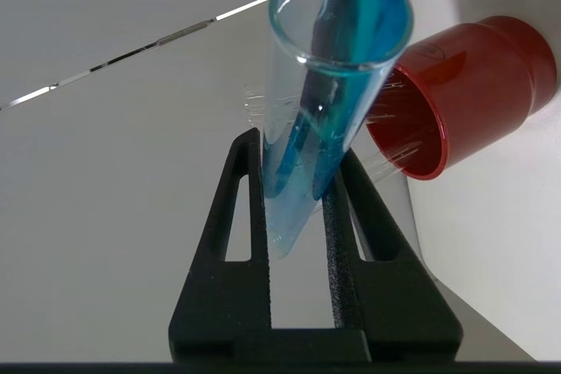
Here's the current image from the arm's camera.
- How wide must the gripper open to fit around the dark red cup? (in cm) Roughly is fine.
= 7
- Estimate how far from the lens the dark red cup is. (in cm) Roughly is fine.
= 21
